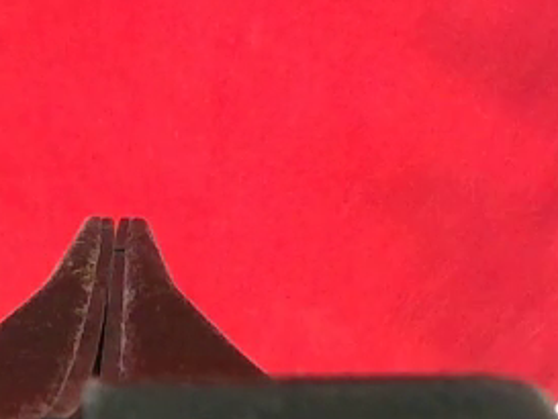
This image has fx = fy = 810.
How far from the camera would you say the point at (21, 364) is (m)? It's roughly 0.080 m from the lens.
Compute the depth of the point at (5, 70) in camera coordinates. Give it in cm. It's roughly 23.9 cm from the lens.
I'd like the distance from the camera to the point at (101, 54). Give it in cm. It's 23.1 cm away.
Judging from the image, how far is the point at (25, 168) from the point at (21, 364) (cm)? They're about 18.9 cm apart.
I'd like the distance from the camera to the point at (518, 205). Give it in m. It's about 0.236 m away.
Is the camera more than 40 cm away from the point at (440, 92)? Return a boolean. False
